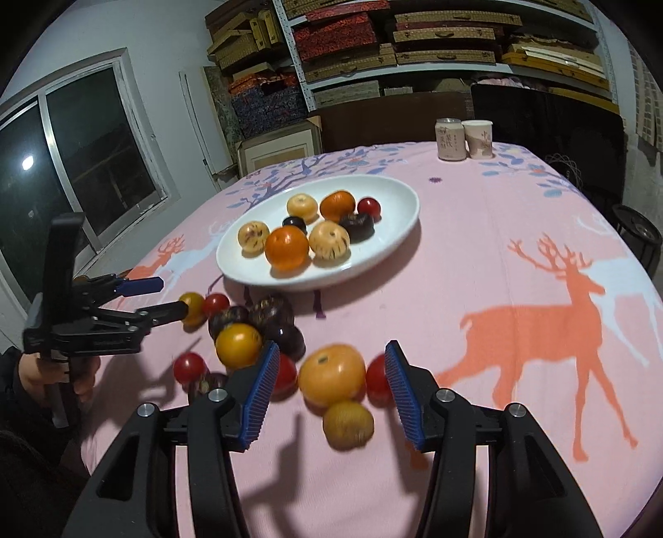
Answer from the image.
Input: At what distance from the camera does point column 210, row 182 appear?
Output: 148.5 cm from the camera.
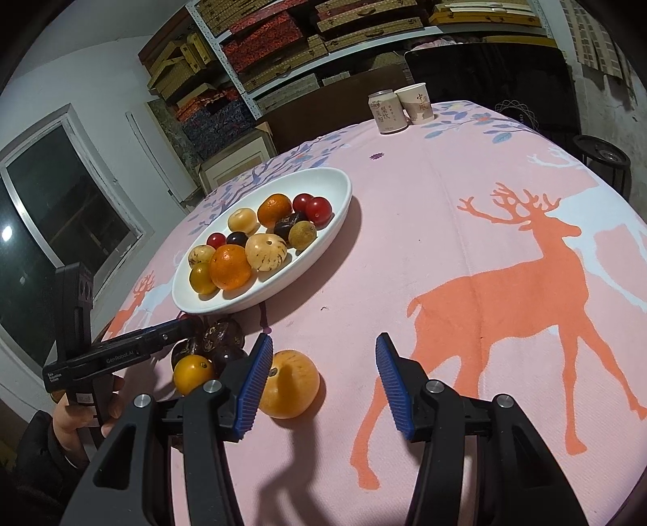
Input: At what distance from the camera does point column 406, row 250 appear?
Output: 19.9 cm from the camera.
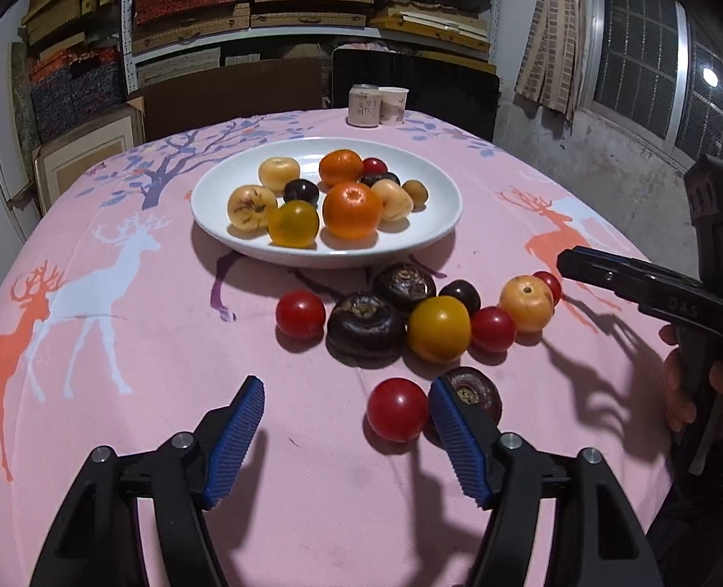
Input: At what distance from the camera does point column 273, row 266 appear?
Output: 22.3 cm from the camera.
